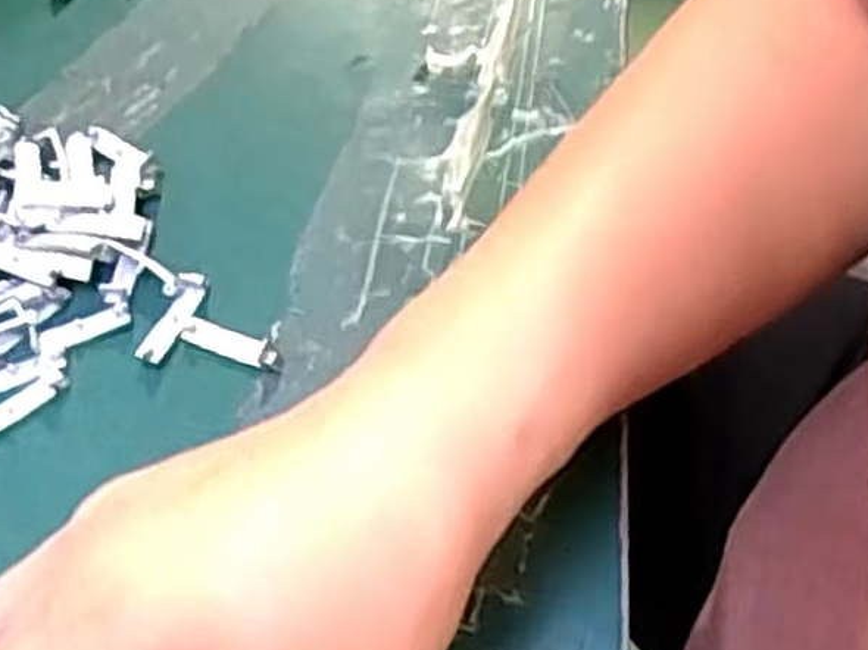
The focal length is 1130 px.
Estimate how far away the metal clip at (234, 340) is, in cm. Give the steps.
Endpoints: (182, 328), (276, 360)
Real size ~ 2.8 cm
Size in pixels = sqrt((276 - 182)**2 + (360 - 328)**2) = 99 px
Distance = focal length * real size / size in pixels = 1130 * 2.8 / 99 = 32.0 cm
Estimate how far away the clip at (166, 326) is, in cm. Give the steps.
Endpoints: (200, 276), (145, 364)
Real size ~ 2.9 cm
Size in pixels = sqrt((200 - 145)**2 + (364 - 276)**2) = 104 px
Distance = focal length * real size / size in pixels = 1130 * 2.9 / 104 = 31.5 cm
